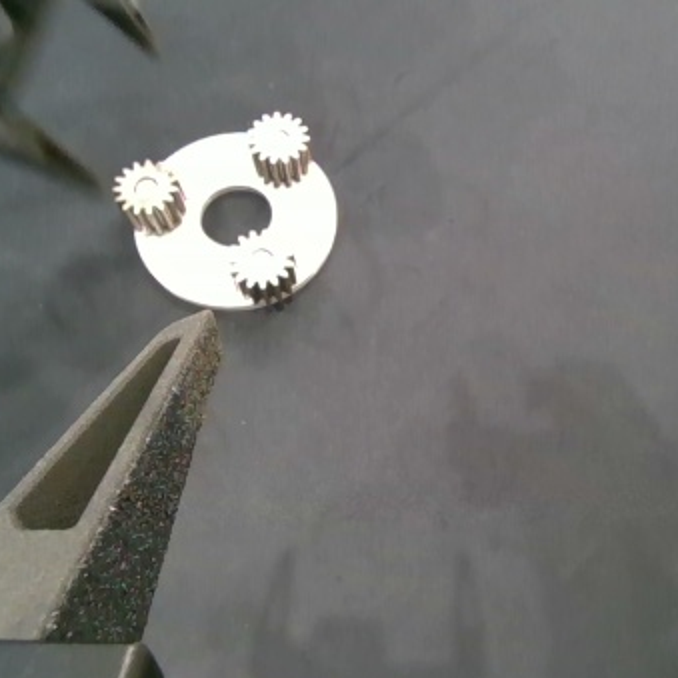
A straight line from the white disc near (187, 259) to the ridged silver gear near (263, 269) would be 0.067 meters long.
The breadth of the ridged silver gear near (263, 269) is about 0.040 meters.
